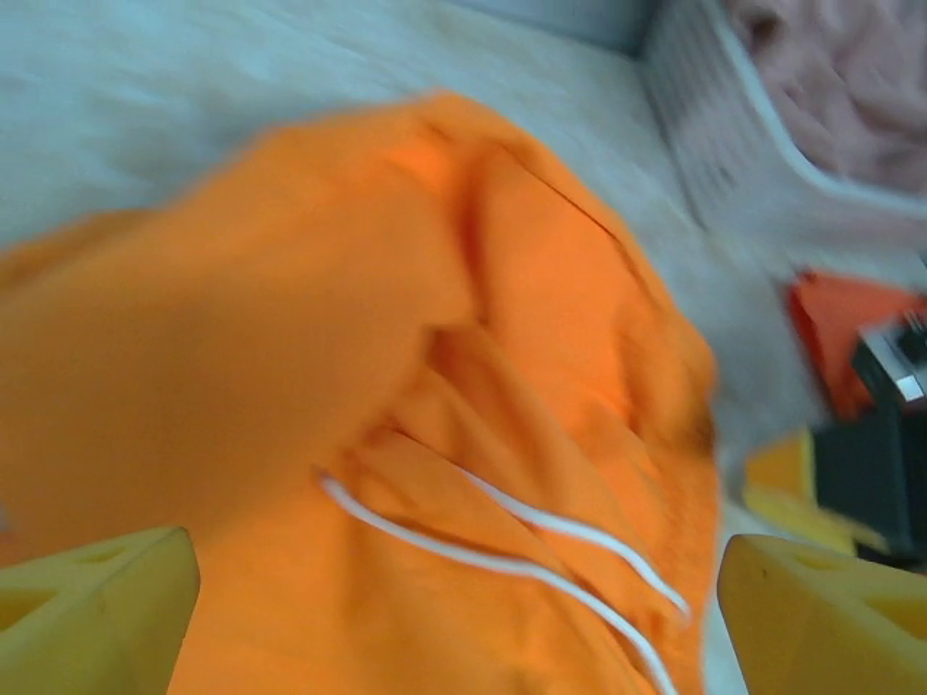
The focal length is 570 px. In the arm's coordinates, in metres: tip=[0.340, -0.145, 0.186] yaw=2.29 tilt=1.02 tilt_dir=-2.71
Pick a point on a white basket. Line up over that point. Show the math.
White basket: pixel (751, 184)
Spot straight below the gripper: (284, 619)
Offset right in the image ≈ 0.274 m
Offset up in the image ≈ 0.290 m
Image right, in the arm's axes = (cos(yaw), sin(yaw)) = (cos(2.29), sin(2.29)) = (-0.659, 0.752)
Image up, in the arm's axes = (-sin(yaw), cos(yaw)) = (-0.752, -0.659)
Move = offset right · image right + offset up · image up = 0.274 · (-0.659, 0.752) + 0.290 · (-0.752, -0.659) = (-0.399, 0.015) m
Goal = tip + move = (0.340, -0.145) + (-0.399, 0.015) = (-0.059, -0.130) m
Length of the move = √((-0.399)² + 0.015²) = 0.399 m
Already lined up (within 0.02 m)? 0.399 ≥ 0.02, so no
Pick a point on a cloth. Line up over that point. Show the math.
Cloth: pixel (391, 307)
Spot straight below the gripper: (284, 619)
Offset right in the image ≈ 0.020 m
Offset up in the image ≈ 0.122 m
Image right, in the arm's axes = (cos(yaw), sin(yaw)) = (cos(2.29), sin(2.29)) = (-0.659, 0.752)
Image up, in the arm's axes = (-sin(yaw), cos(yaw)) = (-0.752, -0.659)
Move = offset right · image right + offset up · image up = 0.020 · (-0.659, 0.752) + 0.122 · (-0.752, -0.659) = (-0.105, -0.065) m
Goal = tip + move = (0.340, -0.145) + (-0.105, -0.065) = (0.235, -0.210) m
Length of the move = √((-0.105)² + (-0.065)²) = 0.123 m
Already lined up (within 0.02 m)? 0.123 ≥ 0.02, so no
